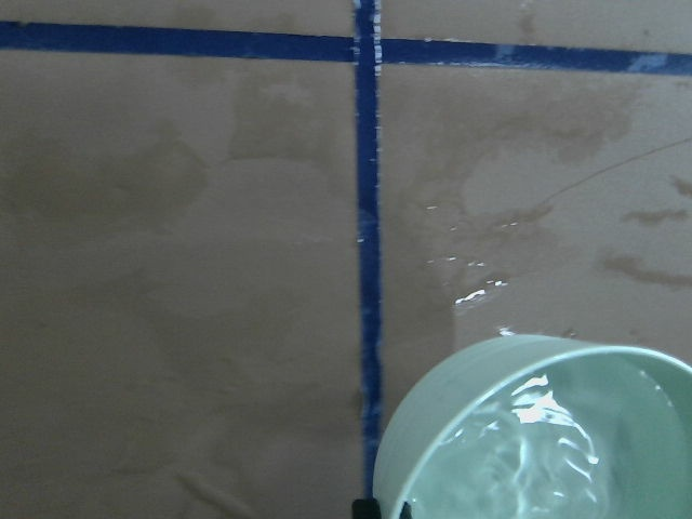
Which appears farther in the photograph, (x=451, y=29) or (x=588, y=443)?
(x=451, y=29)

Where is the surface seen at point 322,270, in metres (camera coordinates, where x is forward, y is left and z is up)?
(0.223, 0.011, -0.004)

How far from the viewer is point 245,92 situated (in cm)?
20.5

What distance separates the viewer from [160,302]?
0.696 feet

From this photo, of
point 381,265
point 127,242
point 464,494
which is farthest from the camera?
point 381,265

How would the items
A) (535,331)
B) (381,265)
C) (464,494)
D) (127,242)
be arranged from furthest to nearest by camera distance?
1. (535,331)
2. (381,265)
3. (127,242)
4. (464,494)

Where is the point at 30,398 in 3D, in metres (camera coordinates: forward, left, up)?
(0.208, 0.131, -0.056)

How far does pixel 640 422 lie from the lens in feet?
0.61

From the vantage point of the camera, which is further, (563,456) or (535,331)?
(535,331)

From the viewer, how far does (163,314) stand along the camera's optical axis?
21.3cm

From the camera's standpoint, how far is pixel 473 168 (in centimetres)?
22.8

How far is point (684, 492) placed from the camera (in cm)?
18.3

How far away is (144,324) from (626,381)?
191mm

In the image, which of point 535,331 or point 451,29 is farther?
point 535,331

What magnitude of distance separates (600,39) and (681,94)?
52 millimetres

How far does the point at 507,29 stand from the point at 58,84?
0.19m

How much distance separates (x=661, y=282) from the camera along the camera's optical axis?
0.26 m

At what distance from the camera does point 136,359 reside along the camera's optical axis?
0.701ft

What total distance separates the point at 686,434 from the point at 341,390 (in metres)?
0.14

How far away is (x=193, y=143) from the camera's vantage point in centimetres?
20.4

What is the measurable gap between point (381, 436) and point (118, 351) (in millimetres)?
125

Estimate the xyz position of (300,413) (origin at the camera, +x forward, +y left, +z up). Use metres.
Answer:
(0.232, 0.021, -0.070)

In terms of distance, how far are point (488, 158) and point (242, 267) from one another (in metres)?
0.12
